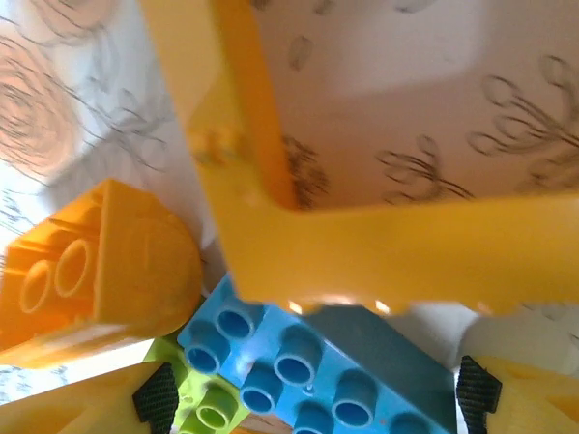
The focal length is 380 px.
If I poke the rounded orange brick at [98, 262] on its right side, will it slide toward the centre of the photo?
No.
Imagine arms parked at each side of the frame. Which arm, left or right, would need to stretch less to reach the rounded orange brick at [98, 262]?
Left.
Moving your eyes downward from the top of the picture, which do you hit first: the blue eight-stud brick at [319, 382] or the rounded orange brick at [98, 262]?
The rounded orange brick.
